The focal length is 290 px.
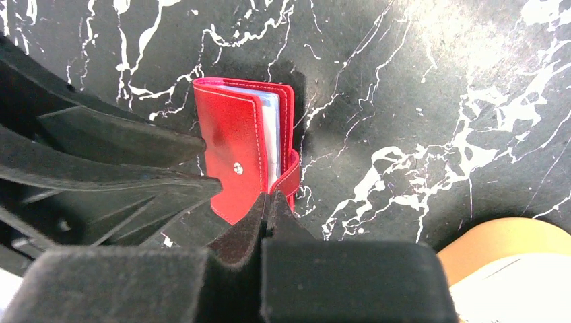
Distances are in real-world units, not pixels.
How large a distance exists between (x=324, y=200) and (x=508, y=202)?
123 mm

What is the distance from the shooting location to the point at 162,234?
0.30 metres

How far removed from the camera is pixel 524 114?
0.17m

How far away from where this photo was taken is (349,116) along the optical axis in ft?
0.64

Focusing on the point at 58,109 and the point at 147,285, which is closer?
the point at 147,285

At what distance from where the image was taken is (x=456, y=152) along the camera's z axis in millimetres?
187

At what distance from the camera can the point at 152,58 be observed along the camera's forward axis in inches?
8.60

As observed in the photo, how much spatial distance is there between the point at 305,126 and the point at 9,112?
6.29 inches

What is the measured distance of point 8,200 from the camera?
0.348 feet

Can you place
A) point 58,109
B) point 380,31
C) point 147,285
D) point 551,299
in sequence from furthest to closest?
point 551,299
point 380,31
point 58,109
point 147,285

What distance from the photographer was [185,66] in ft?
0.70

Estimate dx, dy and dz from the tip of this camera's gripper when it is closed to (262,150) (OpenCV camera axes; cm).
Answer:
(-0.6, -2.6, 2.0)

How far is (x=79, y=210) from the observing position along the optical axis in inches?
5.44

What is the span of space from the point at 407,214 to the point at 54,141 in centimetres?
22.5

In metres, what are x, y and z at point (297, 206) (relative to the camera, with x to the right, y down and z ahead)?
(0.009, 0.034, 0.239)

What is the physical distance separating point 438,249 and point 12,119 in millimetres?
271

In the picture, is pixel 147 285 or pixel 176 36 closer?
pixel 147 285

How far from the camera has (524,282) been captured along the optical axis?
193mm

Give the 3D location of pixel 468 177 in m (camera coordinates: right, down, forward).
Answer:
(0.120, 0.009, 0.191)

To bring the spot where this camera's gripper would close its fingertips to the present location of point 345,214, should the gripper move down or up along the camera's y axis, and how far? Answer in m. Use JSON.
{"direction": "down", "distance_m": 0.022}

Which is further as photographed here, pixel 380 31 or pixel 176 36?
pixel 176 36

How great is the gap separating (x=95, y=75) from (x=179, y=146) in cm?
11.9

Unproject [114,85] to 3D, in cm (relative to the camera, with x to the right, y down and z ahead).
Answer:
(-14.2, -6.5, 23.9)

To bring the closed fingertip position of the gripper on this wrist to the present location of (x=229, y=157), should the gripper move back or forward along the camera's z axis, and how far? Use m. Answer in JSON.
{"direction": "forward", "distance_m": 0.045}

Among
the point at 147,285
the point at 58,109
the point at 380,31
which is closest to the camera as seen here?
the point at 147,285

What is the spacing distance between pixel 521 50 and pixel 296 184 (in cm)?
14.4

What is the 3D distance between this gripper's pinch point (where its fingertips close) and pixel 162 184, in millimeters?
57
